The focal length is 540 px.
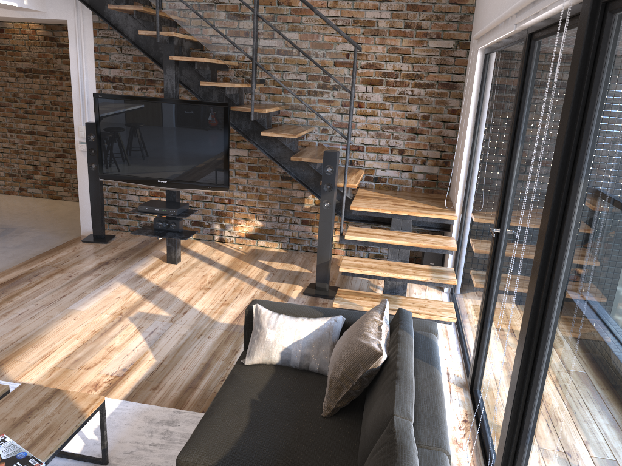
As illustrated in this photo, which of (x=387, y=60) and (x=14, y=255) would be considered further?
(x=14, y=255)

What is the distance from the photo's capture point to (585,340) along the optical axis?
5.20ft

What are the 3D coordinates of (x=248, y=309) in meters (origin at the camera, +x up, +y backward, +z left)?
(-0.35, -2.80, 0.32)

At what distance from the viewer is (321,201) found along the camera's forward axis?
4351 millimetres

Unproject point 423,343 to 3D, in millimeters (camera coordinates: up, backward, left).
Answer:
(-481, -2526, -528)

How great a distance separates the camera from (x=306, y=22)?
5.02 metres

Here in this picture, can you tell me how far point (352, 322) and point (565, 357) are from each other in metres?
1.15

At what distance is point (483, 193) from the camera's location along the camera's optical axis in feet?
11.9

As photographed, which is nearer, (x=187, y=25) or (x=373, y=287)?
(x=187, y=25)

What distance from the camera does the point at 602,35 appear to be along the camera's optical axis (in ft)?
5.48

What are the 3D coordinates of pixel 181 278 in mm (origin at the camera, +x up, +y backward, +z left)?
(-324, -4722, 1132)

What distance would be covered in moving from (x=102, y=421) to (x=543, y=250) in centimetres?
196

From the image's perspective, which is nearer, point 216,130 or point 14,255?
point 216,130

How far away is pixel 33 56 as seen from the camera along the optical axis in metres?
7.42

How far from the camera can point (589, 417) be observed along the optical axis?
1.50 m

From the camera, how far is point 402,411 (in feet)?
5.97

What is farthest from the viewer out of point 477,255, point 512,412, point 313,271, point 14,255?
point 14,255

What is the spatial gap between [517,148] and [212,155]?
2.60m

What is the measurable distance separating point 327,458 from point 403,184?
362cm

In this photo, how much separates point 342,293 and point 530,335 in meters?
2.17

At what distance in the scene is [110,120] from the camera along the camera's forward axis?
181 inches

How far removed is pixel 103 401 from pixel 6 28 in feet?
22.9

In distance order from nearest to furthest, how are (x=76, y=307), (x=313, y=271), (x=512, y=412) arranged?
1. (x=512, y=412)
2. (x=76, y=307)
3. (x=313, y=271)
